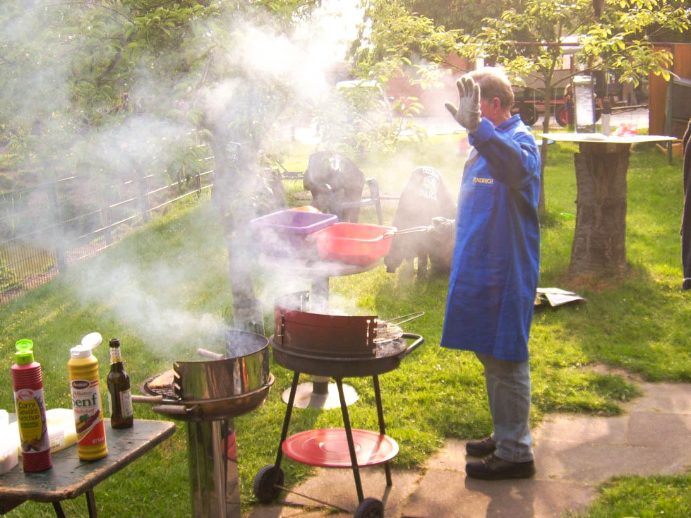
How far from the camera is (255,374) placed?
285 centimetres

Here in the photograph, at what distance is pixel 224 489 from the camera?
9.84ft

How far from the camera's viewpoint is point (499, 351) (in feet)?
12.3

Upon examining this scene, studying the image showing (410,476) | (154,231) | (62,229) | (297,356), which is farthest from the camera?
(154,231)

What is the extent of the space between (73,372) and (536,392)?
3616 mm

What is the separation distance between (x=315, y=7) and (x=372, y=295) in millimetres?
3584

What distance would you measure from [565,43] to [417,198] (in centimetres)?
339

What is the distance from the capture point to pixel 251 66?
4367 millimetres

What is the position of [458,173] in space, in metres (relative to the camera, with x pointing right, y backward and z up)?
(2.15, -13.55, 1.62)

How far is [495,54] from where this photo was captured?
33.1ft

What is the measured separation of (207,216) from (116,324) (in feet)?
15.8

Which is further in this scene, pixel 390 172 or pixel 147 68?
pixel 390 172

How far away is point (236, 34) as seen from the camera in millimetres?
4160

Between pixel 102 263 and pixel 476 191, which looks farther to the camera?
pixel 102 263

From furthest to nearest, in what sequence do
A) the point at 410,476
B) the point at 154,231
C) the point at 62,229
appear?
the point at 154,231, the point at 62,229, the point at 410,476

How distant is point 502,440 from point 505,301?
837mm

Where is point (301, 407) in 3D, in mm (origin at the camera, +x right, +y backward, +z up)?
(-316, -5077, -1056)

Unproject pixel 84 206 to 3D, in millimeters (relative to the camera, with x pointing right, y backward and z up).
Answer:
(-3349, -9182, 674)

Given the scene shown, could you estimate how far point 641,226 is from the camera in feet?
30.9

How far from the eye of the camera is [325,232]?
5.39 metres

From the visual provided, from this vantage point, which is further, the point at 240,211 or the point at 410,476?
the point at 240,211

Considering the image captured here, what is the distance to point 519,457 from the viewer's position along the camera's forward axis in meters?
3.99

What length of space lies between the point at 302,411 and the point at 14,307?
4.10 metres
